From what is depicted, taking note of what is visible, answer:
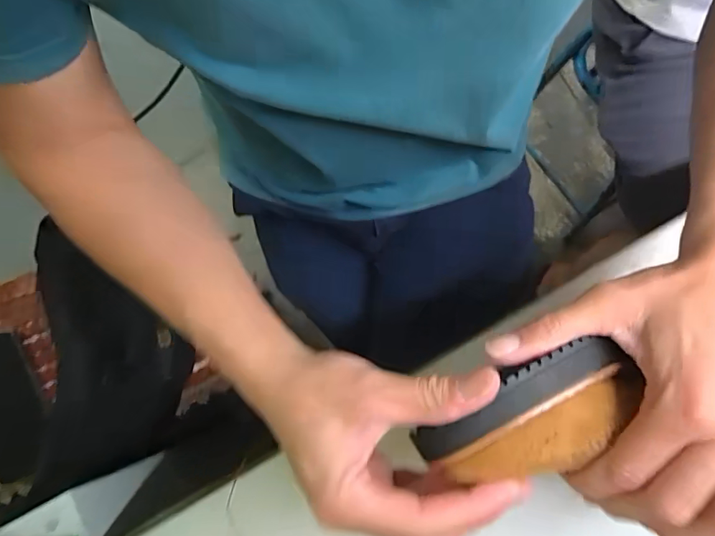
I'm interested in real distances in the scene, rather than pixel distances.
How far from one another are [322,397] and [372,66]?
0.643ft

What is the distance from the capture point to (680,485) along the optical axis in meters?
0.219

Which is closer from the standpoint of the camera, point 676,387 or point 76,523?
point 676,387

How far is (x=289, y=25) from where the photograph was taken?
0.833ft

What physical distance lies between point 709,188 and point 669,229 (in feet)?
0.327

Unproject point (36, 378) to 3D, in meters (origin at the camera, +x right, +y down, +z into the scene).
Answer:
(-0.368, 0.128, 0.567)

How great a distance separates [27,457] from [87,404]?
0.128m

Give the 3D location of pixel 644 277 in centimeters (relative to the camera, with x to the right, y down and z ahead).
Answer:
(15.5, 0.5, 24.7)

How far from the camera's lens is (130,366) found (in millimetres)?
493

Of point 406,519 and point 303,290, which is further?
point 303,290

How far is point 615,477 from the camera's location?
0.235 meters

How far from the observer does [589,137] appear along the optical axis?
1204mm

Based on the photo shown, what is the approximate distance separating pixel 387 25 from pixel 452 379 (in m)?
0.194

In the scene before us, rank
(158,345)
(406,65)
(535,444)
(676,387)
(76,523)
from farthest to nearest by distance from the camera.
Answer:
(158,345) > (76,523) > (406,65) > (535,444) > (676,387)

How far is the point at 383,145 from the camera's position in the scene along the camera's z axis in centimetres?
40.0

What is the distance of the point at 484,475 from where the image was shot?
0.796 ft

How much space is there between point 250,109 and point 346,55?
107 millimetres

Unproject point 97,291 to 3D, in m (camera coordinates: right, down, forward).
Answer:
(-0.260, 0.023, 0.490)

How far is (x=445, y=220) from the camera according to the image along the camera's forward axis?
547 millimetres

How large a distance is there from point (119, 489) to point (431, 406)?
0.323 meters

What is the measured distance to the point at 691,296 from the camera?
22.7cm

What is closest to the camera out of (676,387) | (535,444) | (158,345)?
(676,387)

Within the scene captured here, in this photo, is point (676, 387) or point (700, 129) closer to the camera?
point (676, 387)
